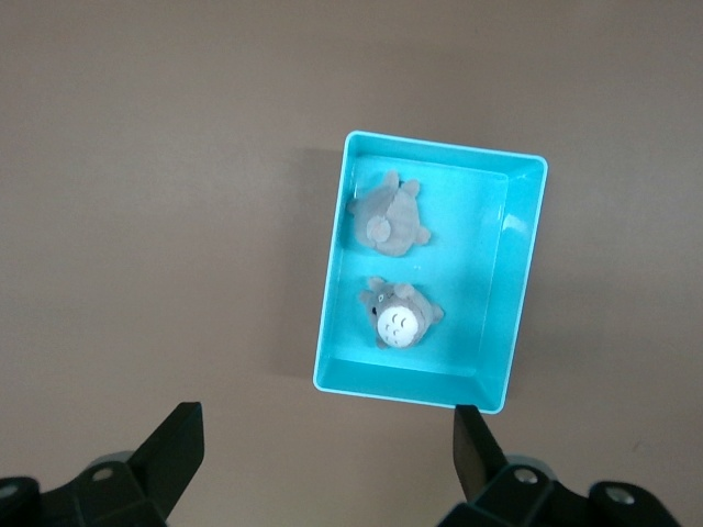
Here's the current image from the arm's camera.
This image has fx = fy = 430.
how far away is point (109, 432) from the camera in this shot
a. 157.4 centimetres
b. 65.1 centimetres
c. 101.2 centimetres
b.
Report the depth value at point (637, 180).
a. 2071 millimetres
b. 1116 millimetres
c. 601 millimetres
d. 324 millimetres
c.
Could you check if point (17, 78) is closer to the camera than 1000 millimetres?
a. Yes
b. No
a.
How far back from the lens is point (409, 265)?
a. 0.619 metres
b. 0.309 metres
a.
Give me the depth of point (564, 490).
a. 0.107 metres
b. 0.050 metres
a.
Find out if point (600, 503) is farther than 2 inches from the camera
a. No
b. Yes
b.
